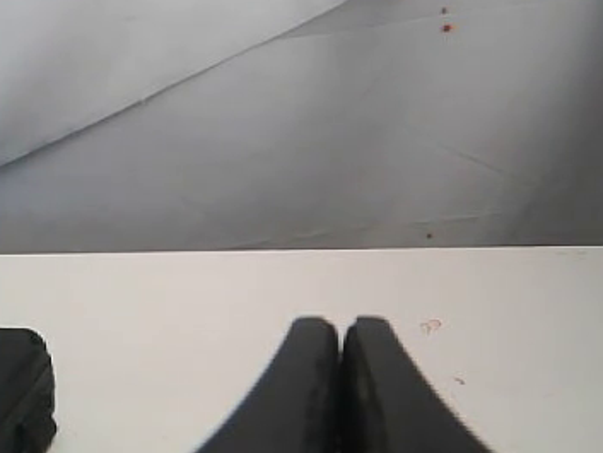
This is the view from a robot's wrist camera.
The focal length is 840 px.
- Along the viewing direction, how far away is pixel (11,383)? Tell me briefly.
- Close to 461 mm.
- Compute the depth of pixel (564,274) in camera coordinates. Tell me briefly.
- I'd estimate 660 mm.
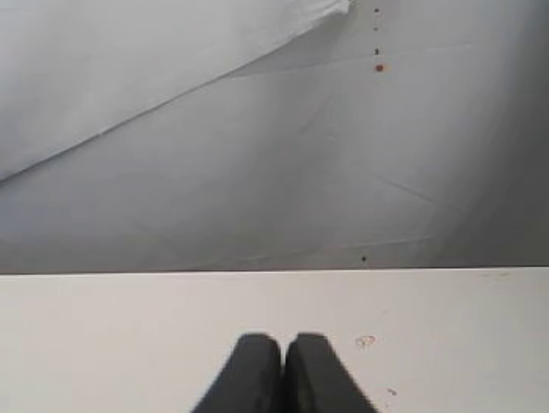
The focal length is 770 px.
- Along the viewing direction, how far away is pixel (220,388)? Tell me briefly.
- Close to 96 mm.
- Compute the depth of pixel (91,244) in camera coordinates. Tell me briefly.
- I'd estimate 1002 mm.
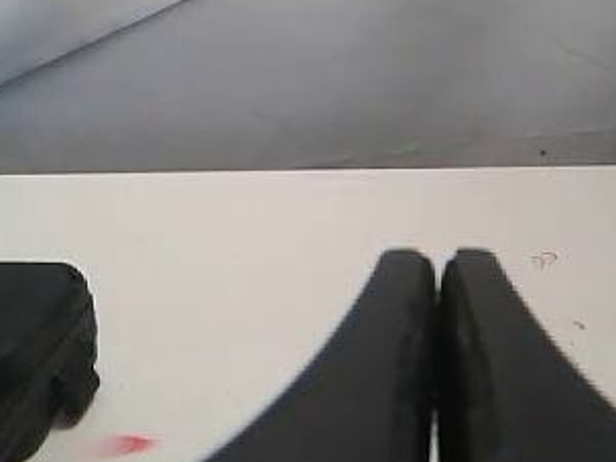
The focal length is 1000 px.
- Along the viewing direction, how far away is pixel (395,349)? Tell me briefly.
- Close to 92 mm.
- Compute the depth of pixel (403,452) in camera coordinates. Tell me briefly.
- I'd estimate 75 mm.
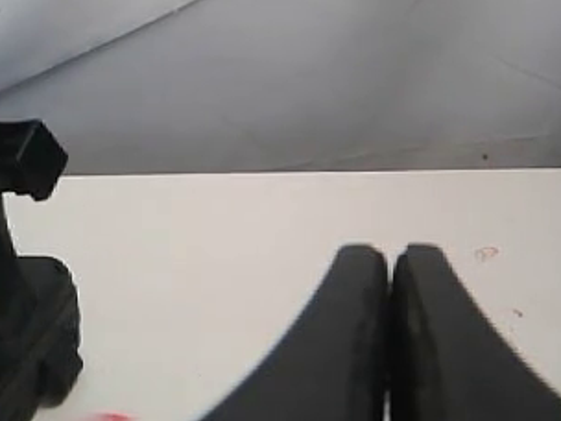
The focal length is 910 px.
- Along the viewing direction, how far away is pixel (419,397)? Tell me briefly.
- Close to 83 mm.
- Compute the depth of pixel (172,266) in camera coordinates. Tell me briefly.
- I'd estimate 608 mm.
